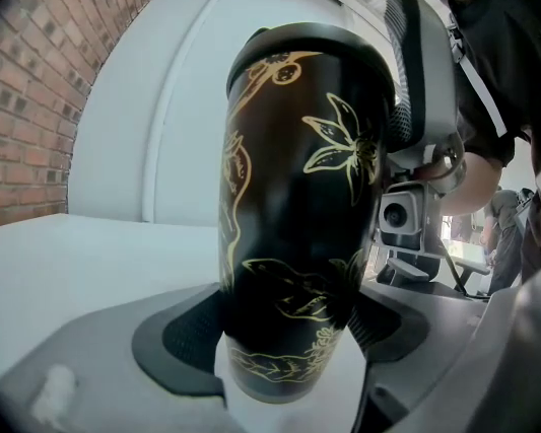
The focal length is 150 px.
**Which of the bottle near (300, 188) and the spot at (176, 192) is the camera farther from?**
The spot at (176, 192)

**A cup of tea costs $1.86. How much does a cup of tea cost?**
A cup of tea costs $1.86.

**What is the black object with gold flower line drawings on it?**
It looks like a tumbler or travel cup.

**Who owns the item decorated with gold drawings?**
The photo can't tell us that.

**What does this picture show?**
A gripper is around a dark tumbler with gold botanical drawings above a white surface, with a brick wall on the left and a small camera device and people on the right.

